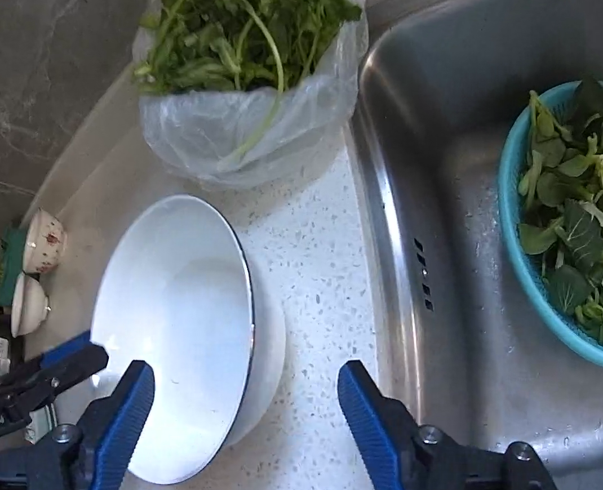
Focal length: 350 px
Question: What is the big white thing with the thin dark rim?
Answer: A bowl or basin

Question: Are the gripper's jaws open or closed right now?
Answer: Open

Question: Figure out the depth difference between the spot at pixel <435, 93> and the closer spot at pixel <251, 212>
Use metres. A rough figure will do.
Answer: 0.06

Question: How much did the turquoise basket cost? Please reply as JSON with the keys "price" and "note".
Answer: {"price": null, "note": "The photo doesn't show what the basket cost."}

